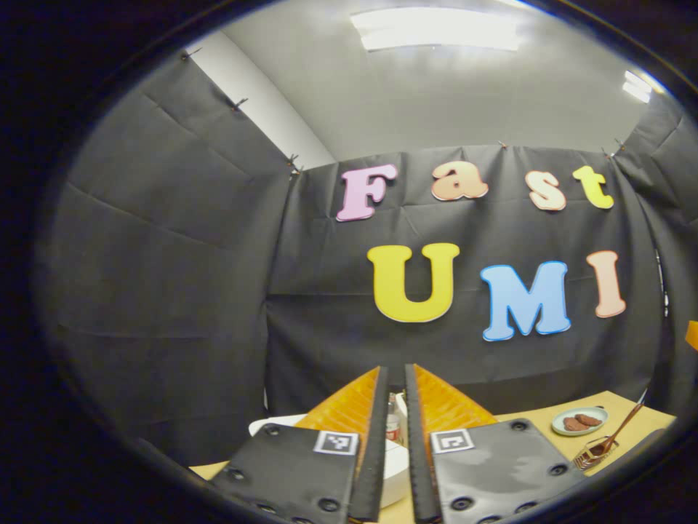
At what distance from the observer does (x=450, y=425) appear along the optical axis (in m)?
0.07

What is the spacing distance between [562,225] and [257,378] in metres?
1.63

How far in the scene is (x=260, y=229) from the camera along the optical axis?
118.3 centimetres

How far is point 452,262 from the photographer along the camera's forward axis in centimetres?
85.3

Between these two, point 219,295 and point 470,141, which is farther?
point 470,141

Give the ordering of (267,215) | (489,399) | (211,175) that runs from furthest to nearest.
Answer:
(267,215) → (211,175) → (489,399)

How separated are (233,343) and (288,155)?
4.650 ft

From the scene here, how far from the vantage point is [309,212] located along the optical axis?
128.4 cm

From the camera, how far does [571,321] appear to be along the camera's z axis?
0.56m

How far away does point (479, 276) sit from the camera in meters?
0.79

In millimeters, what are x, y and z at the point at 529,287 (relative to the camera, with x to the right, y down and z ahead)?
(679, 109, 682)

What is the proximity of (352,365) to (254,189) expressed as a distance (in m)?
1.09

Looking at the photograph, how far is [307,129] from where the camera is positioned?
2.67m

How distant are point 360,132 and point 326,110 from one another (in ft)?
1.92

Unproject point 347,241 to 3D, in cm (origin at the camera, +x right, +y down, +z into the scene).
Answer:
(-1.0, -10.7, 109.5)

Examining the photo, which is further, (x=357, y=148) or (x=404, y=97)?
(x=357, y=148)

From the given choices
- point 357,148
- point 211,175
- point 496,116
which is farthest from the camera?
point 357,148

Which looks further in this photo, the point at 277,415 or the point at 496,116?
the point at 496,116

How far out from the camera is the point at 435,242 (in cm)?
91.3

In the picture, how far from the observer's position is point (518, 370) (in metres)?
0.60

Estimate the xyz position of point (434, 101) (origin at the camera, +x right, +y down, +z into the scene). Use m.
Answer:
(0.792, -1.985, 1.809)

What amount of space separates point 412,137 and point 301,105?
1.55 metres

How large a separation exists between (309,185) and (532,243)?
4.197 feet
